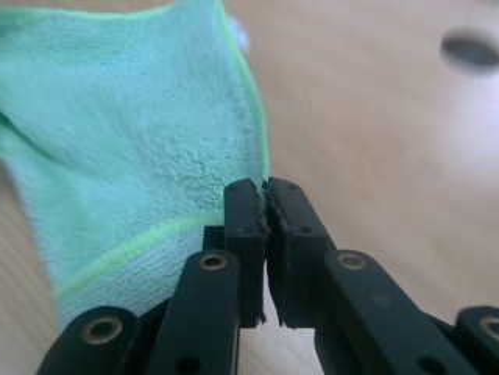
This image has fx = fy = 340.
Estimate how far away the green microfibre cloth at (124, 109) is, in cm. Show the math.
True span ≈ 15.6 cm
Edges: (14, 181), (232, 41)
Apparent span = √((232 − 14)² + (181 − 41)²) = 259 px
Depth = focal length × true span ÷ apparent span = 340 × 15.6 ÷ 259 = 20.5 cm
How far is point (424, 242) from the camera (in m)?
0.197
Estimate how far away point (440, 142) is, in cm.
23.4
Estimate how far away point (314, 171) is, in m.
0.224
